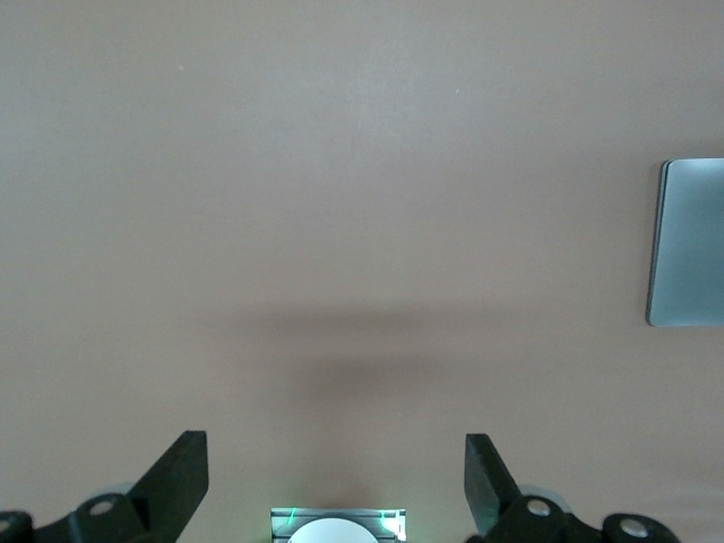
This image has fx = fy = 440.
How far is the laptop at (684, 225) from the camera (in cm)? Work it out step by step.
Actual span ≈ 21.2 cm
Edges: (684, 158), (684, 326)
Span in pixels = 326 - 158 = 168 px
Depth = focal length × actual span / span in pixels = 440 × 21.2 / 168 = 55.5 cm
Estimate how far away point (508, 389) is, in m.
0.587
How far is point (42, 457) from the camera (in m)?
0.617
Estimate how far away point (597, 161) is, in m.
0.529
